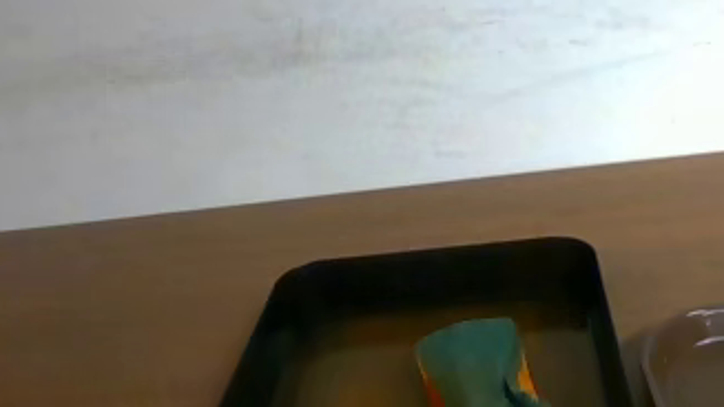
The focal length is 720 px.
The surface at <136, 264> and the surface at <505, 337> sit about 13.7 inches from each other.
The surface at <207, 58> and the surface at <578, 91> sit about 11.9 inches from each other.
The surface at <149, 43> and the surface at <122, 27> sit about 0.9 inches from each other.
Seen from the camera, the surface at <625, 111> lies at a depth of 22.8 inches.
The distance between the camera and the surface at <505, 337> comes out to 13.9 inches.
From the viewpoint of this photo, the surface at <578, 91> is 22.9 inches away.
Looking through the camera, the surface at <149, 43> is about 24.4 inches away.
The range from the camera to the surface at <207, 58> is 24.3 inches.
